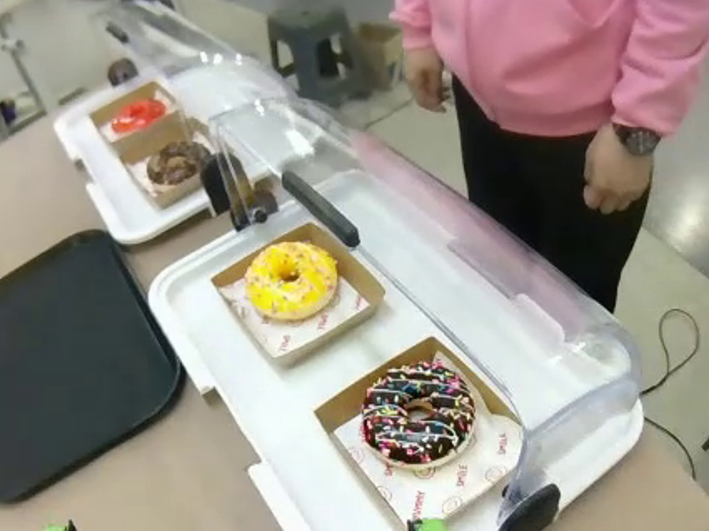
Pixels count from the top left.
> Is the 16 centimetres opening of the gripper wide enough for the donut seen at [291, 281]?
yes
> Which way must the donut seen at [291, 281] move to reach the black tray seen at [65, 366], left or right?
left
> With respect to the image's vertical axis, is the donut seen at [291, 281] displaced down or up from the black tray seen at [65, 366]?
up
